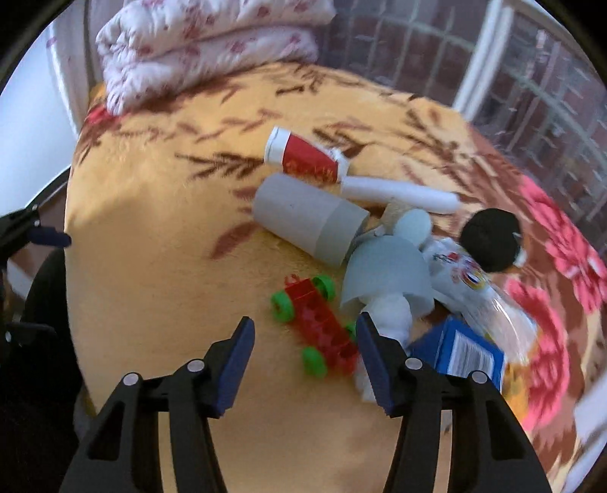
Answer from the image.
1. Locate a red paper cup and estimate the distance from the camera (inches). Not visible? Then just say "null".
[303, 155], 8.1in
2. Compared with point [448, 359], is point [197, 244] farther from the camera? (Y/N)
Y
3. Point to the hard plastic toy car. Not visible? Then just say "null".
[315, 322]
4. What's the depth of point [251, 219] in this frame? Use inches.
7.5
